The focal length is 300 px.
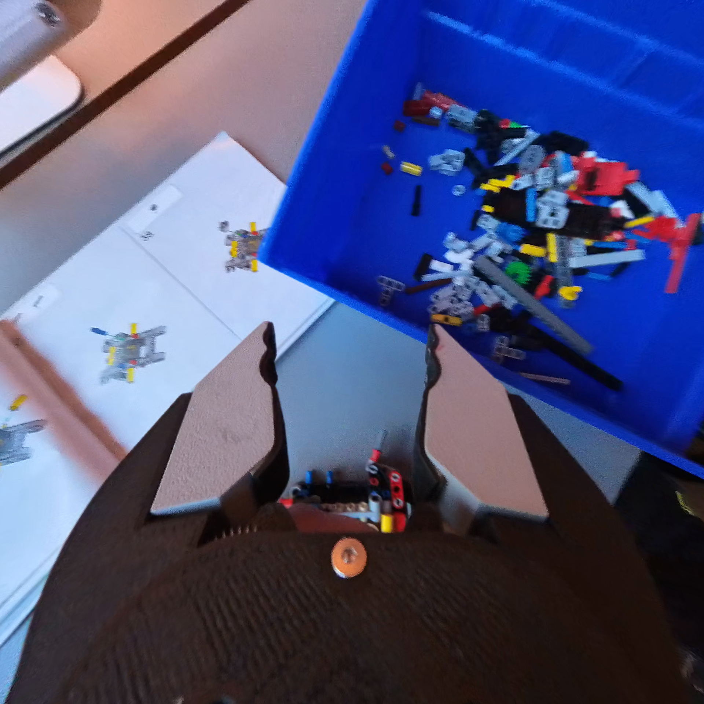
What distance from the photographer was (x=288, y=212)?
167 mm

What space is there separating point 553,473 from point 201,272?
27.6 cm

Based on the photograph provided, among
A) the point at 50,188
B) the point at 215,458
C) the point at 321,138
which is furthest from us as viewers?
the point at 50,188

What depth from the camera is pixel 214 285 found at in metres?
0.254

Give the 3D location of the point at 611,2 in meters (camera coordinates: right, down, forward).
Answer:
(0.144, -0.194, 0.164)

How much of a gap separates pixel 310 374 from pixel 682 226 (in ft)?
1.048

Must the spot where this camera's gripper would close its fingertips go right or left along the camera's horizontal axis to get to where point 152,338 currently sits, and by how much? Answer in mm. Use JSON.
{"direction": "left", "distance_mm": 163}

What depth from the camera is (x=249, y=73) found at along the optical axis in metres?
0.311

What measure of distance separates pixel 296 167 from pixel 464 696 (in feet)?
0.644

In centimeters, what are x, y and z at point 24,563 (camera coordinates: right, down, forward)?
(-22.0, 14.2, 19.8)

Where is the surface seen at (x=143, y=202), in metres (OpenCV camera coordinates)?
(-0.190, -0.136, 0.269)

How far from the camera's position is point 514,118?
24.3 cm

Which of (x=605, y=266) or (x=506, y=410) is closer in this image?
(x=506, y=410)

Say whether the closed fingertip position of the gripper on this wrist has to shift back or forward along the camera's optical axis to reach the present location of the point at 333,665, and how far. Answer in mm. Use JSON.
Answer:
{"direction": "back", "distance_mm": 113}

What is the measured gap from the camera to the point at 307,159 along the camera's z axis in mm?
164

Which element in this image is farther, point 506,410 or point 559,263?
point 559,263

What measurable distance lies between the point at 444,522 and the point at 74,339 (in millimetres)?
304

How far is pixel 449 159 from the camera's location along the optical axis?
0.250 m

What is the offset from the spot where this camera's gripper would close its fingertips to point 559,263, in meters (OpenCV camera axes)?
(0.167, -0.056, 0.085)

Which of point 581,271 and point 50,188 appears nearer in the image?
point 581,271

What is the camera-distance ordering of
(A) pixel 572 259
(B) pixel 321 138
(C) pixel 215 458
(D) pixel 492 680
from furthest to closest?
1. (A) pixel 572 259
2. (B) pixel 321 138
3. (C) pixel 215 458
4. (D) pixel 492 680

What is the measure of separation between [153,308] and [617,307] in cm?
38.1

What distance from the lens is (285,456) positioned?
0.249ft

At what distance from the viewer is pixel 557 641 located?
0.135 ft

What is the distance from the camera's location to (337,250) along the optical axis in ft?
0.817

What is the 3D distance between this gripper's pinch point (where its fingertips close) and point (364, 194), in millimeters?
160
